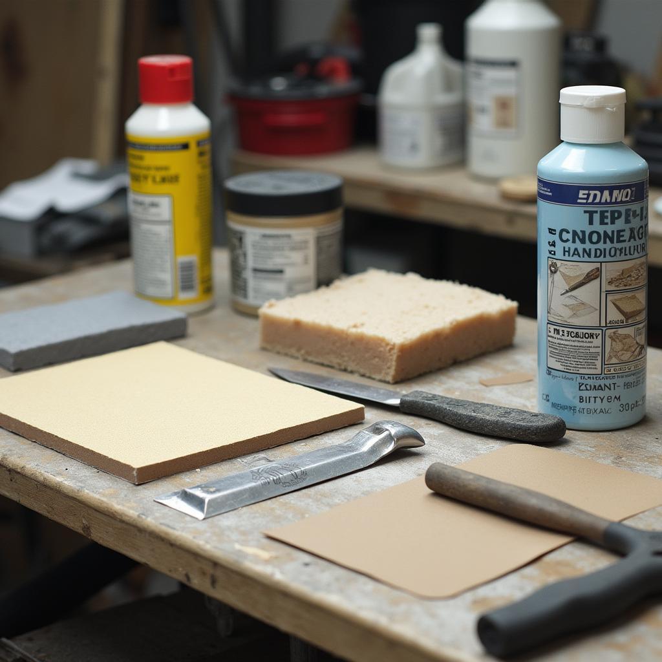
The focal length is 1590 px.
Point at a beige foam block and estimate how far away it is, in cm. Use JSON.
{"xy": [388, 324], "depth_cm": 111.8}
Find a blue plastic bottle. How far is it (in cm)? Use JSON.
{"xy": [593, 266], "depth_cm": 96.3}
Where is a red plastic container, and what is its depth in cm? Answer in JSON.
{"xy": [297, 119], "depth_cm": 192.4}
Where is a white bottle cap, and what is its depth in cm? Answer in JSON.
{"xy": [592, 114], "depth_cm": 94.6}
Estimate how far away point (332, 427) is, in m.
1.015
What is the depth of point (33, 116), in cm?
243.1
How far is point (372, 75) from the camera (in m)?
1.978
